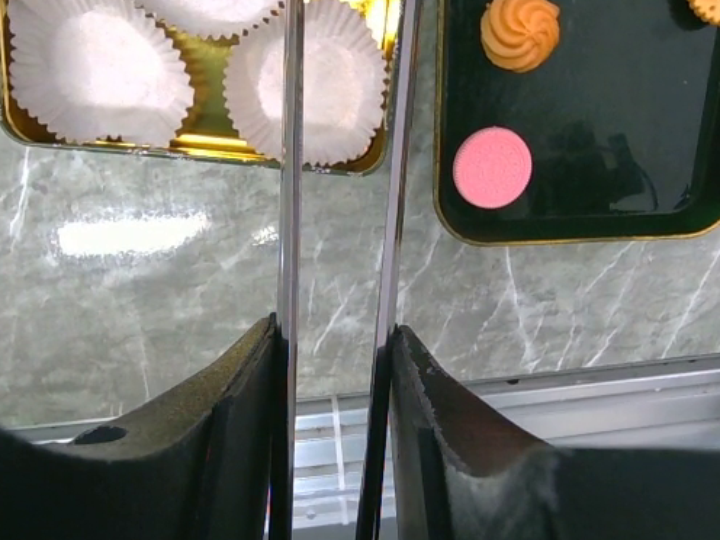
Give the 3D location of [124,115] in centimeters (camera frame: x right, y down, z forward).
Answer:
(-11.4, -7.5, 27.3)

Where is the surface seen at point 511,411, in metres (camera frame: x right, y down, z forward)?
(0.102, 0.095, 0.381)

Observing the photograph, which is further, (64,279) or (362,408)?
(362,408)

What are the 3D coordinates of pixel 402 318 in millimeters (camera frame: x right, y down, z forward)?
(26, 30, 351)

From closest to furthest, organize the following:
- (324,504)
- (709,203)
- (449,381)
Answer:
(449,381) < (709,203) < (324,504)

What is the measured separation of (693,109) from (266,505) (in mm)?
328

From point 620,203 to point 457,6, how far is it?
0.494 feet

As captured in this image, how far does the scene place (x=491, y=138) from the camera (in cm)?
31.0

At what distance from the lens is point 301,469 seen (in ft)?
1.236

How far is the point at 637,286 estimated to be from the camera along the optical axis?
0.363 meters

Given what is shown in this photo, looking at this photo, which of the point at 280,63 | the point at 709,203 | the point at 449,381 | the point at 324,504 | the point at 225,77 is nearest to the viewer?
the point at 449,381

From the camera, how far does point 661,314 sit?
371mm

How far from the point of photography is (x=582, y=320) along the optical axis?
0.366 metres

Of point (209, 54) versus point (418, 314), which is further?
point (418, 314)

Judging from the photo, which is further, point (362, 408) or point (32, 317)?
point (362, 408)

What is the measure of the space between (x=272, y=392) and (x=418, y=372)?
38 millimetres

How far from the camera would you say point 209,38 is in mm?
271

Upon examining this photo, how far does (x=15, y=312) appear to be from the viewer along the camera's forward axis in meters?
0.323

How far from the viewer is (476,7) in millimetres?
295

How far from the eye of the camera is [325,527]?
39.3cm

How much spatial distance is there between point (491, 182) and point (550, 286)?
3.33 inches

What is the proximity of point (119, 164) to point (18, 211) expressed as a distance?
2.41 inches

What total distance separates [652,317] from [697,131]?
0.120 meters
